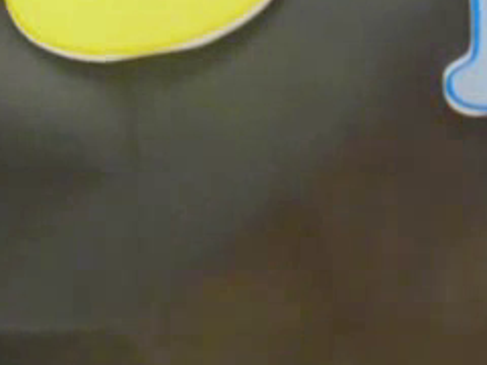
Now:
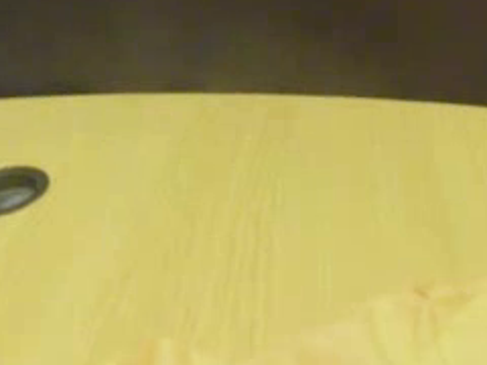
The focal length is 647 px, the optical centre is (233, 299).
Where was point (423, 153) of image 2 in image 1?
out of view
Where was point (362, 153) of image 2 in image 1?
out of view
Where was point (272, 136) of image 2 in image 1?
out of view
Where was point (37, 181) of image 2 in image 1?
out of view
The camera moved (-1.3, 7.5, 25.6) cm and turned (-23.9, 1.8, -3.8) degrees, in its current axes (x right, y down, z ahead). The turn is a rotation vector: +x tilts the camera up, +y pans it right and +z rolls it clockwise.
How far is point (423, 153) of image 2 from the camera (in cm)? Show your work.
In image 1: out of view, so can't triangulate
Depth by eye ≈ 40.1 cm
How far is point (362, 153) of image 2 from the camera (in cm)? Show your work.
In image 1: out of view, so can't triangulate
Depth by eye ≈ 40.1 cm
